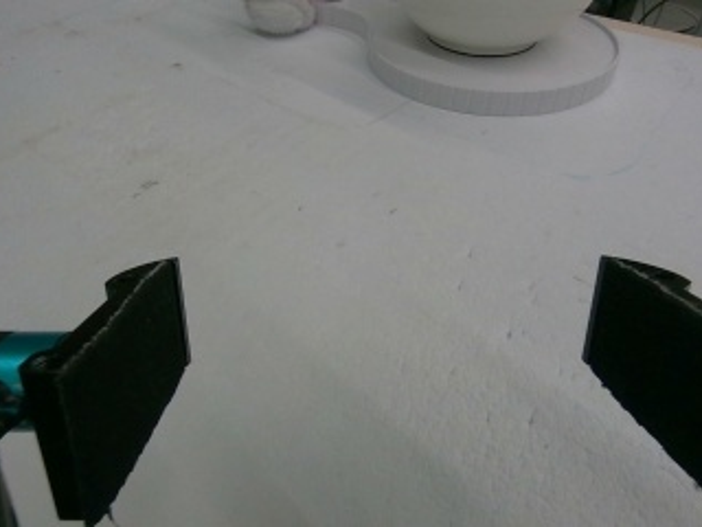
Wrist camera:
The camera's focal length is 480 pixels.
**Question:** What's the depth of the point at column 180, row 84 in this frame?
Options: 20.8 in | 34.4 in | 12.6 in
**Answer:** 12.6 in

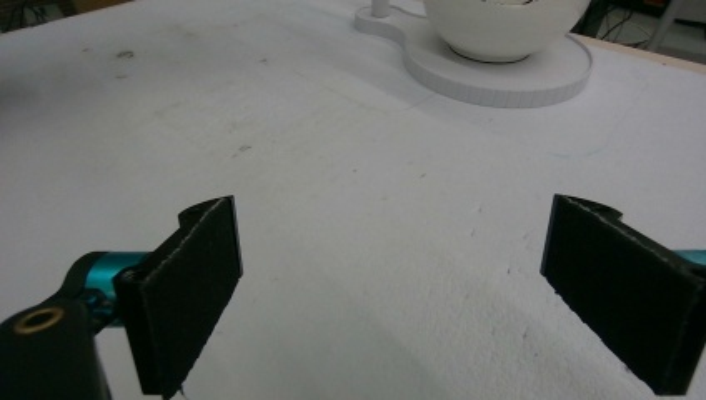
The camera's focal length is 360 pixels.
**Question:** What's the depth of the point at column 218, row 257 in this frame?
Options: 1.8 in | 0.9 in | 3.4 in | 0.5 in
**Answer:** 3.4 in

